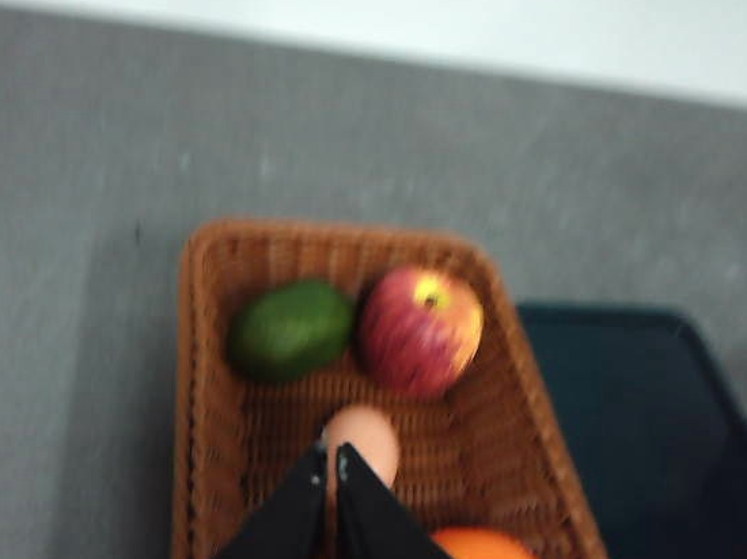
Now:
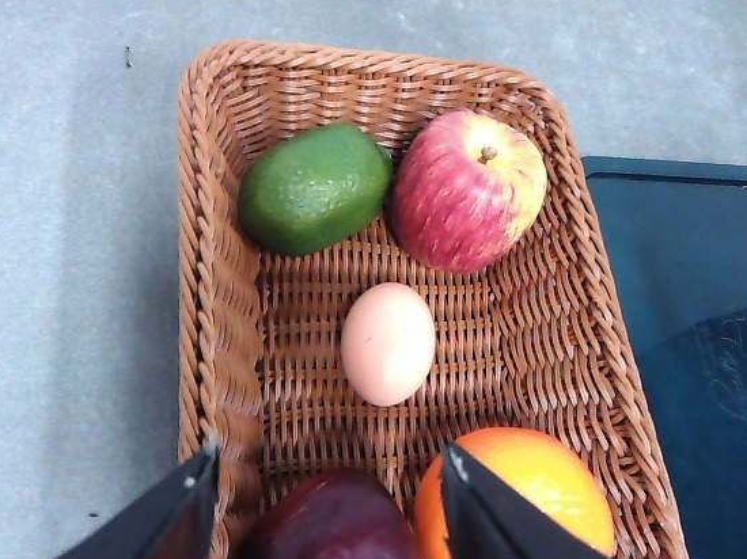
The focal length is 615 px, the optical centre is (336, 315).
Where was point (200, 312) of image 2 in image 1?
[192, 429]
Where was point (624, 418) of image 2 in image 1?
[566, 519]
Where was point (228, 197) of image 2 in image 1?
[219, 338]
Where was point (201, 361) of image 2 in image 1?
[193, 471]
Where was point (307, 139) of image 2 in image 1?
[284, 291]
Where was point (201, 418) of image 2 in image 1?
[191, 520]
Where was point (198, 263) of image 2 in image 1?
[192, 390]
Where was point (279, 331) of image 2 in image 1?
[261, 450]
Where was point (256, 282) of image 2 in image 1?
[241, 407]
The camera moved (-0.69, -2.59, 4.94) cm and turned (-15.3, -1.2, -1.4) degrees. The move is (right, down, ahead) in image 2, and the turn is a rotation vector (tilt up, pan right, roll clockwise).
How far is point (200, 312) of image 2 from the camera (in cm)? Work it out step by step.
Same point in image 1: (192, 429)
Lens distortion: small
Without the rotation = (192, 429) rotated by (15.3, 1.2, 1.4) degrees = (207, 260)
Parallax in y = 260 - 312 = -52 px
Pixels from centre = 260 - 315 = -55 px
Depth = (focal length * move down - pixels from centre * move ahead) / parallax = (615 * (-2.59) - (-55) * 4.94) / (-52) = (-1592.85 - (-271.7)) / (-52) = -1321.15 / (-52) = 25.4 cm
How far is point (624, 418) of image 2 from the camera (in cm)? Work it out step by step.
Same point in image 1: (566, 519)
Lens distortion: small
Without the rotation = (566, 519) rotated by (15.3, 1.2, 1.4) degrees = (566, 354)
Parallax in y = 354 - 418 = -64 px
Pixels from centre = 354 - 315 = 39 px
Depth = (focal length * move down - pixels from centre * move ahead) / parallax = (615 * (-2.59) - 39 * 4.94) / (-64) = (-1592.85 - 192.66) / (-64) = -1785.51 / (-64) = 27.9 cm
